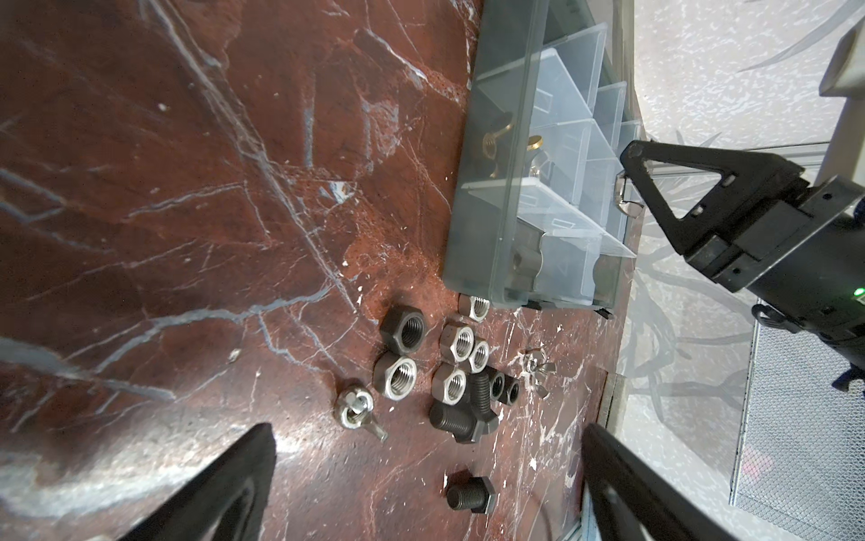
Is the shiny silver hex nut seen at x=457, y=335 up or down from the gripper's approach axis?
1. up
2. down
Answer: 2
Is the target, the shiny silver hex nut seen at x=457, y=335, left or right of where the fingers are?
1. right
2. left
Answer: 1
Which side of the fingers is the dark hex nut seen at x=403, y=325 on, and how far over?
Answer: left: 1.3 centimetres
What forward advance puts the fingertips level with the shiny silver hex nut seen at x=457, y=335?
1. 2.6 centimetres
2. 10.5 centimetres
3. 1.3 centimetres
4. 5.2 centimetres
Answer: 2
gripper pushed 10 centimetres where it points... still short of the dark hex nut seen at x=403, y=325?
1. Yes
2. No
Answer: 2
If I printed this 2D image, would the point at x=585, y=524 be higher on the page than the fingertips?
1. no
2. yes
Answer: 1
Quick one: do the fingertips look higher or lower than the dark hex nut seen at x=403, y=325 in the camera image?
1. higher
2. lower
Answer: 2
